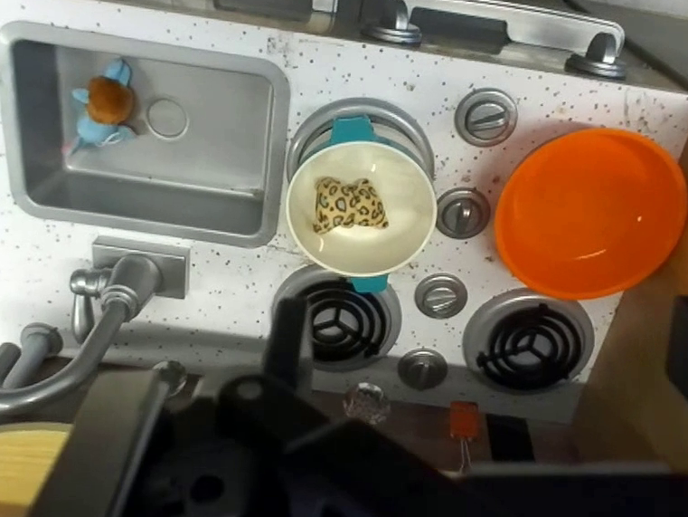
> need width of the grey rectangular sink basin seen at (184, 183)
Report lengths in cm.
Around 24.0 cm, I'd say.
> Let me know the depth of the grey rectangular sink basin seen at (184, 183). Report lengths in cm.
Depth: 67.6 cm.
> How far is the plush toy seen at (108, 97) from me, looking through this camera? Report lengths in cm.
Its depth is about 60.1 cm.
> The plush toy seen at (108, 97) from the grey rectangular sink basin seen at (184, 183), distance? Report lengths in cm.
That's roughly 11.4 cm.
